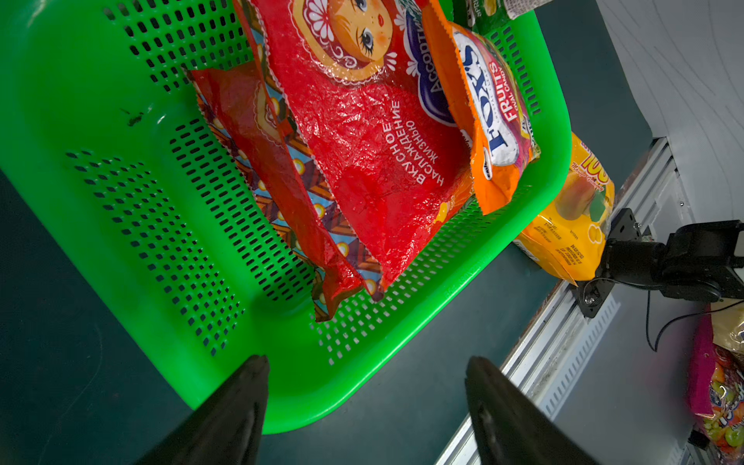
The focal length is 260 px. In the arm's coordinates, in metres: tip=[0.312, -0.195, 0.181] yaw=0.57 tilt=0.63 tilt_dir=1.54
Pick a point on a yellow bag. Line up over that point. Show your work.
Yellow bag: at (572, 217)
Going straight down, the gripper lands at: (301, 289)
Offset right in the picture ≈ 0.300 m
Offset up in the picture ≈ 0.068 m
Picture right, in the arm's axes = (cos(yaw), sin(yaw)) = (cos(0.57), sin(0.57)) = (0.842, 0.540)
Picture up, in the arm's axes = (-sin(yaw), cos(yaw)) = (-0.540, 0.842)
Move = offset right × picture right + offset up × picture up = 0.300 × (0.842, 0.540) + 0.068 × (-0.540, 0.842) = (0.216, 0.219) m
Goal = tip + move = (0.312, -0.195) + (0.216, 0.219) = (0.528, 0.024) m
Distance to move = √(0.216² + 0.219²) = 0.308 m
Lined up to begin with (within 0.02 m)? 0.308 ≥ 0.02, so no
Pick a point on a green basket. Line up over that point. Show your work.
Green basket: at (100, 120)
Going straight down, the gripper lands at: (301, 289)
Offset right in the picture ≈ -0.129 m
Offset up in the picture ≈ 0.114 m
Picture right, in the arm's axes = (cos(yaw), sin(yaw)) = (cos(0.57), sin(0.57)) = (0.842, 0.540)
Picture up, in the arm's axes = (-sin(yaw), cos(yaw)) = (-0.540, 0.842)
Move = offset right × picture right + offset up × picture up = -0.129 × (0.842, 0.540) + 0.114 × (-0.540, 0.842) = (-0.170, 0.026) m
Goal = tip + move = (0.312, -0.195) + (-0.170, 0.026) = (0.142, -0.169) m
Distance to move = √((-0.170)² + 0.026²) = 0.172 m
Lined up to begin with (within 0.02 m)? 0.172 ≥ 0.02, so no
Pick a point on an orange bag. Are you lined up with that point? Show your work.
Orange bag: at (487, 120)
Going straight down, the gripper lands at: (301, 289)
Offset right in the picture ≈ 0.117 m
Offset up in the picture ≈ 0.127 m
Picture right, in the arm's axes = (cos(yaw), sin(yaw)) = (cos(0.57), sin(0.57)) = (0.842, 0.540)
Picture up, in the arm's axes = (-sin(yaw), cos(yaw)) = (-0.540, 0.842)
Move = offset right × picture right + offset up × picture up = 0.117 × (0.842, 0.540) + 0.127 × (-0.540, 0.842) = (0.030, 0.170) m
Goal = tip + move = (0.312, -0.195) + (0.030, 0.170) = (0.342, -0.025) m
Distance to move = √(0.030² + 0.170²) = 0.173 m
Lined up (within 0.02 m)? 0.173 ≥ 0.02, so no
